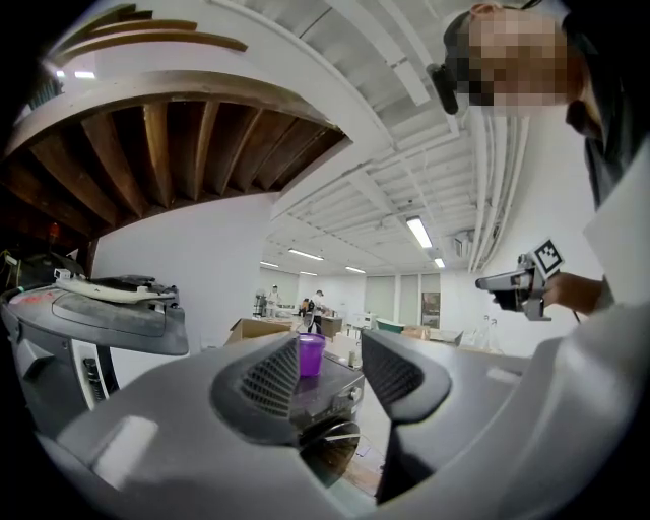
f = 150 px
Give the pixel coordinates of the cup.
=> column 311, row 352
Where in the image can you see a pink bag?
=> There isn't a pink bag in this view.
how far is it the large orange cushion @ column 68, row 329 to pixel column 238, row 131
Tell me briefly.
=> I can't spot any large orange cushion.
